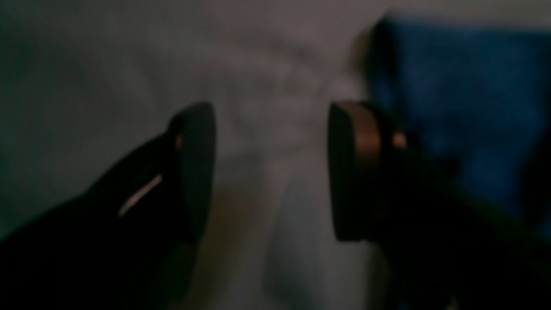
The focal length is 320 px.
3D distance between point [30, 99] and point [96, 92] ... 0.028m
camera-to-point [34, 121] distance ... 0.142m
point [96, 92] depth from viewpoint ... 0.144m
point [525, 115] depth ... 0.151m
point [364, 3] depth value ... 0.157m
depth to point [30, 99] ... 0.142m
